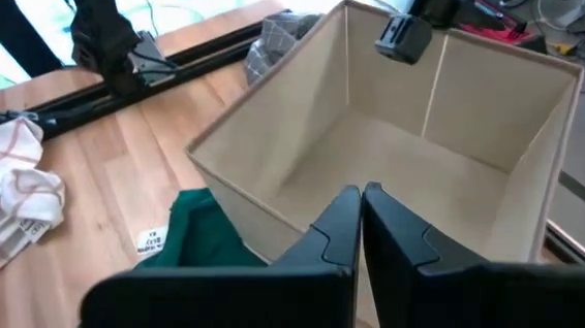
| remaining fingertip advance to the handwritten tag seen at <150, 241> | 283 mm |
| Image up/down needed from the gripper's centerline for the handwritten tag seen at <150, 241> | Down |
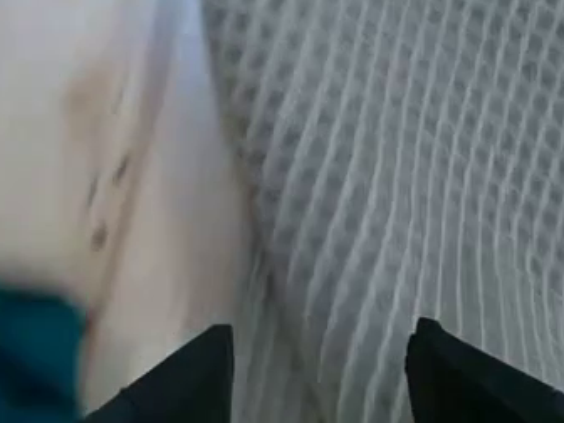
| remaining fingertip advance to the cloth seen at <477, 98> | 82 mm |
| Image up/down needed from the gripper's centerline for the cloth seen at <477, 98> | Up |
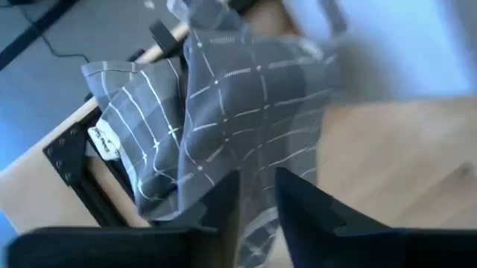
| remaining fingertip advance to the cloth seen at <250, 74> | 24 mm |
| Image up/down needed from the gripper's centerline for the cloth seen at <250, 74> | Up |
